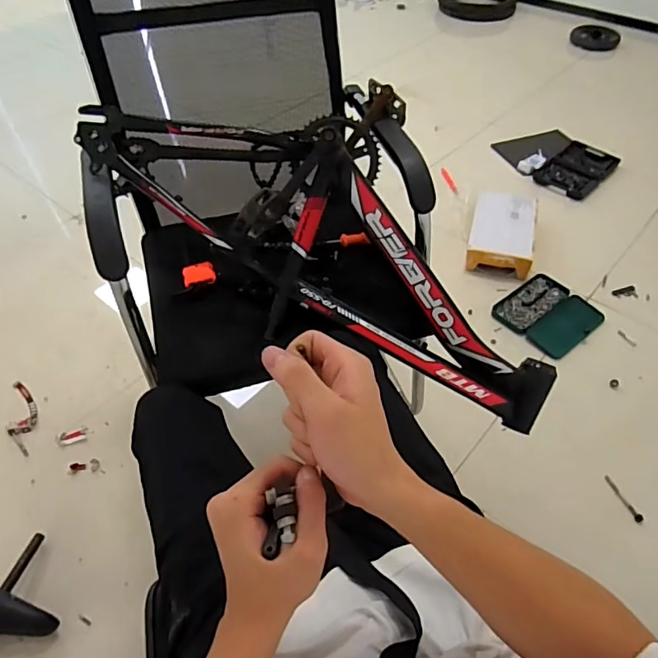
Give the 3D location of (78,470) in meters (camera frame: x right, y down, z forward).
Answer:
(-0.582, 0.330, 1.157)

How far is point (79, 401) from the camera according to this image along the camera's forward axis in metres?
1.28

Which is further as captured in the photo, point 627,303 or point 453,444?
point 627,303

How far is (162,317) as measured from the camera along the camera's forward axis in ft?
2.87

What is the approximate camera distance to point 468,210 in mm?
1753

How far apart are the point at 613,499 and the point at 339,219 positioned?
84.2 cm

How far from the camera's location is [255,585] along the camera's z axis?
30.8 centimetres

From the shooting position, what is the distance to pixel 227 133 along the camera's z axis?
79.1 centimetres

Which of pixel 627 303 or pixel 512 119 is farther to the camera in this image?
pixel 512 119

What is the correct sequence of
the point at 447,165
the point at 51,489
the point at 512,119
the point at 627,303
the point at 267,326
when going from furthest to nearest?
the point at 512,119
the point at 447,165
the point at 627,303
the point at 51,489
the point at 267,326

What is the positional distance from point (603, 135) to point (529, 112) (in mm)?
372

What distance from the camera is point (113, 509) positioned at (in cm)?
108.5

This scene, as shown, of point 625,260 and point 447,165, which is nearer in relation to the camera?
point 625,260

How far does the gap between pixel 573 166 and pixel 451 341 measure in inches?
55.77

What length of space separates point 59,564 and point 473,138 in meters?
2.06

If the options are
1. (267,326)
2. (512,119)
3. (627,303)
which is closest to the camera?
(267,326)

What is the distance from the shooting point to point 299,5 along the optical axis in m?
0.90

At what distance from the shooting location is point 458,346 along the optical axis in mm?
807

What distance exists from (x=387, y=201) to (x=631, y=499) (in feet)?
2.77

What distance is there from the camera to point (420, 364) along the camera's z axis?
0.81m

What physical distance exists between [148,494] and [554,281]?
1319 mm

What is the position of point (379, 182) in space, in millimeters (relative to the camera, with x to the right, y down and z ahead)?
(88, -251, 872)

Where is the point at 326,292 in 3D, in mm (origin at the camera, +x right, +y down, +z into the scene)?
(-3, -60, 833)
